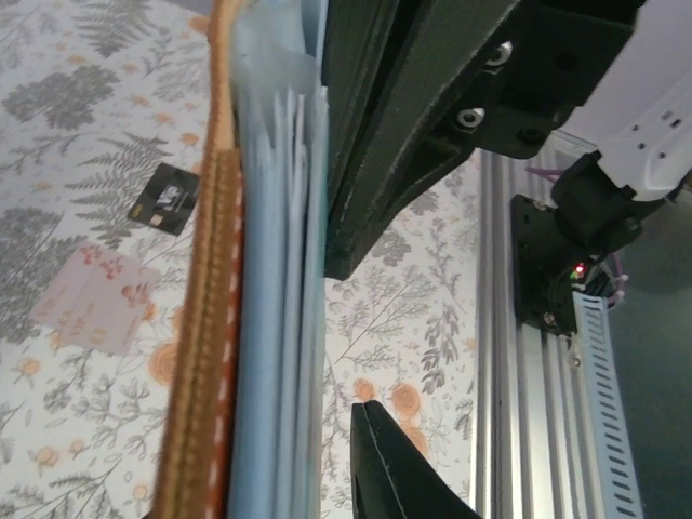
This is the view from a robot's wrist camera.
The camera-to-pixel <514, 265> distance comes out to 57.3 cm.
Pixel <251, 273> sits 7.6 cm from the camera.
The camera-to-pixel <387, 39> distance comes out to 9.9 cm.
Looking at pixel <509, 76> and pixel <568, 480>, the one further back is pixel <568, 480>.
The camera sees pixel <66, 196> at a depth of 41.8 cm.
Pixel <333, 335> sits 43.5 cm from the camera.
